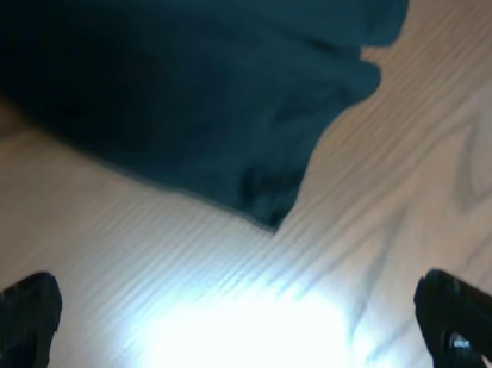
The black cloth at (x=169, y=47) lies ahead of the gripper tips, along the gripper axis, by 14.4 cm.
The lateral and vertical move bringing the gripper in line with the black cloth at (x=169, y=47) is 3.8 cm to the left and 3.2 cm up.
